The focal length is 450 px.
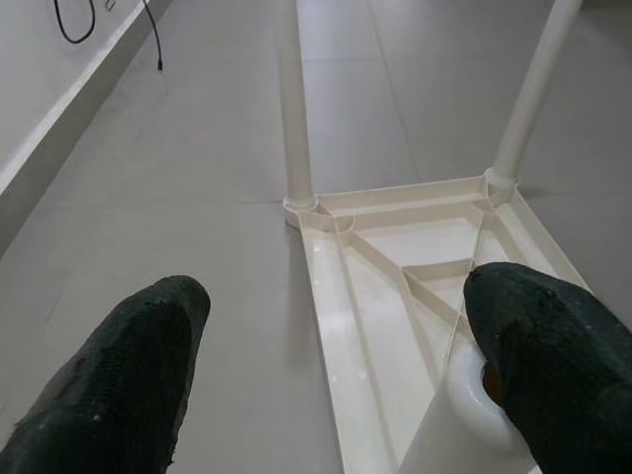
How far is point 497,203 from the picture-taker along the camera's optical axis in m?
0.73

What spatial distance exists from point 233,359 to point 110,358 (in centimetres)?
51.4

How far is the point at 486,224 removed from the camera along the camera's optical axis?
0.71 metres

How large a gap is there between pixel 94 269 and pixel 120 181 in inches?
8.57

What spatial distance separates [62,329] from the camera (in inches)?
23.42

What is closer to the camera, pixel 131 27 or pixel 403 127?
pixel 403 127

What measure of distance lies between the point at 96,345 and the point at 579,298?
0.258 feet

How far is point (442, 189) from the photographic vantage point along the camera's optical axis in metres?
0.76

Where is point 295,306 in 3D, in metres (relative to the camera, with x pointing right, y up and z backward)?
(-0.028, -0.095, -0.611)

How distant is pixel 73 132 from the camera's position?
0.91 metres

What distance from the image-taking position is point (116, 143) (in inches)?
35.83

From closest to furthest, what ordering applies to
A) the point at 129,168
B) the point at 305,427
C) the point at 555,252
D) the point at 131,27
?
the point at 305,427, the point at 555,252, the point at 129,168, the point at 131,27

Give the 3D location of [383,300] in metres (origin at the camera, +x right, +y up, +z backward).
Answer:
(0.090, -0.086, -0.597)

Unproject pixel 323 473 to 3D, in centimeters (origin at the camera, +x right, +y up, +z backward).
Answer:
(0.8, -24.2, -45.4)

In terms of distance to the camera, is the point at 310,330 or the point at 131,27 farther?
the point at 131,27

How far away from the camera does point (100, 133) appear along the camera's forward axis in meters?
0.94

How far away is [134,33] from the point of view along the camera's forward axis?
1.23m

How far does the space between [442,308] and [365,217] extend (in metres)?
0.20

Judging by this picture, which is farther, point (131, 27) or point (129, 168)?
point (131, 27)

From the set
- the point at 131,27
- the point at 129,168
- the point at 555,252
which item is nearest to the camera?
the point at 555,252

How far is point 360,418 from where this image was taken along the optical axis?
19.11 inches

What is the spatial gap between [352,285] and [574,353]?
557mm
